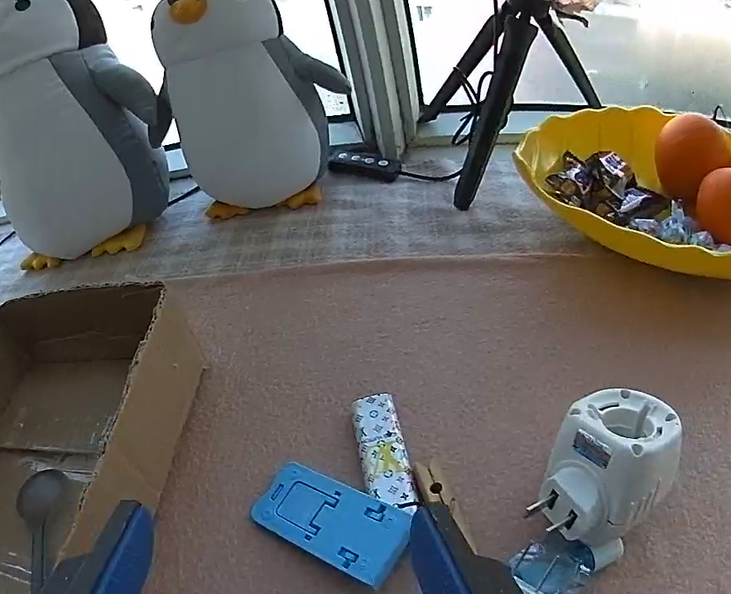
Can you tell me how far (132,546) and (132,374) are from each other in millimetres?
146

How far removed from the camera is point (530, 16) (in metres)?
0.330

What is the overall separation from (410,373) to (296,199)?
0.693 feet

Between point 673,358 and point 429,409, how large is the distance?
0.158 metres

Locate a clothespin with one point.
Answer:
(438, 490)

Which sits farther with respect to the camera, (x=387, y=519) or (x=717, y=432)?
(x=717, y=432)

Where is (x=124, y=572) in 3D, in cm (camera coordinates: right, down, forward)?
(-4.7, 5.4, 8.2)

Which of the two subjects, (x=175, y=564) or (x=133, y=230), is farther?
(x=133, y=230)

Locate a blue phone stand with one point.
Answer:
[330, 523]

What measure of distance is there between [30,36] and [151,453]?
35.6 centimetres

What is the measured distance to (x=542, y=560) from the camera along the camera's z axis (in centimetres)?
18.8

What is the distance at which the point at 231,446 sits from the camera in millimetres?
264

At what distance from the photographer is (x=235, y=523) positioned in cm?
23.0

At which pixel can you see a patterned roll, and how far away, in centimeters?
(380, 444), 24.4 centimeters

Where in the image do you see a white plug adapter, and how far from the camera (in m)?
[613, 465], 0.178 m

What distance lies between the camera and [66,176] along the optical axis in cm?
39.1

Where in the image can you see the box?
[154,415]

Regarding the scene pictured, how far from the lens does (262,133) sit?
388 mm

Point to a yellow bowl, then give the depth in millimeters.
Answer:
(683,253), 270 millimeters

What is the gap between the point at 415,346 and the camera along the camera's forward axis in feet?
0.993

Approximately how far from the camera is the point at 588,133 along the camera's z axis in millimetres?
405

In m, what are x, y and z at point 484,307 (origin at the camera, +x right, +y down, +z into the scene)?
(0.075, 0.005, 0.319)

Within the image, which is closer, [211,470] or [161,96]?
[211,470]
